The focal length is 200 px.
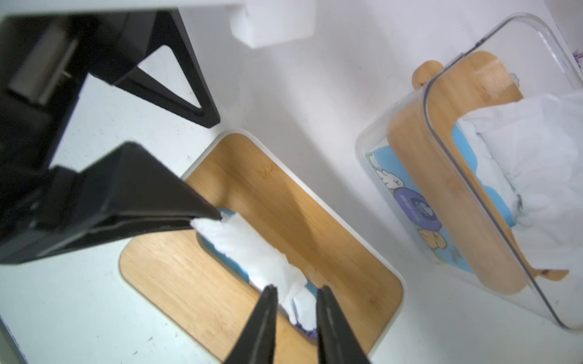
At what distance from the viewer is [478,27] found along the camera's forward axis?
0.27m

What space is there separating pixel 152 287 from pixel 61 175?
86 millimetres

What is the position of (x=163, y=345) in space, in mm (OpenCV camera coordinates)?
(-121, 144, 192)

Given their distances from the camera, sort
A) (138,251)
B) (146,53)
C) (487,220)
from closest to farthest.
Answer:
1. (146,53)
2. (138,251)
3. (487,220)

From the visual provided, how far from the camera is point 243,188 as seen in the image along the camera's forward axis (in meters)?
0.14

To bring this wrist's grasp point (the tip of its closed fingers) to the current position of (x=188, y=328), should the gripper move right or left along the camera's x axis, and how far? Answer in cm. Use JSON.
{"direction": "left", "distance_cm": 6.6}

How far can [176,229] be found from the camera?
0.11 m

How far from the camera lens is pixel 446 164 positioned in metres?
0.16

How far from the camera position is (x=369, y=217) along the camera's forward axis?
0.23 metres

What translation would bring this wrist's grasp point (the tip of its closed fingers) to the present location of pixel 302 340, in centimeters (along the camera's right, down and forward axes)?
(0.6, 4.9, 4.2)

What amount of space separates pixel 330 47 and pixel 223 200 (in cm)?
20.3

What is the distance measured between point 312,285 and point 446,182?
12.8 centimetres

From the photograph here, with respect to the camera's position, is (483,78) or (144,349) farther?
(144,349)

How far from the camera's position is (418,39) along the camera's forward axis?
0.25 m

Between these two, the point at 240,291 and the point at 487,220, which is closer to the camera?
the point at 240,291

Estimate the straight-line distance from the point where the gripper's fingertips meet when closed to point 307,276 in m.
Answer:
0.05

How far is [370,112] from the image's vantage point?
23.6cm

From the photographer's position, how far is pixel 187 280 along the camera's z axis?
130 millimetres

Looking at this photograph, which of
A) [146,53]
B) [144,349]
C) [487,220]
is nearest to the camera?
[146,53]

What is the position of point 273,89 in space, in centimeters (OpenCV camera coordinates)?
(-2.1, -9.3, 22.2)

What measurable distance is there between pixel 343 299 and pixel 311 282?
1.14 inches

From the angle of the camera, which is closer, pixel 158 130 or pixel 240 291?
pixel 240 291

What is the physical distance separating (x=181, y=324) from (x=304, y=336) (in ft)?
0.26

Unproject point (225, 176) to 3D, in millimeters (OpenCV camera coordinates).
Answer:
(-45, -3, 138)

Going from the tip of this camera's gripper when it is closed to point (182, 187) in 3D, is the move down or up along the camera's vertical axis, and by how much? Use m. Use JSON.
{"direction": "up", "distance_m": 0.048}

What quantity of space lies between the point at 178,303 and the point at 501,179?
26.8 centimetres

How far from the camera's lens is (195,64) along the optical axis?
0.434 ft
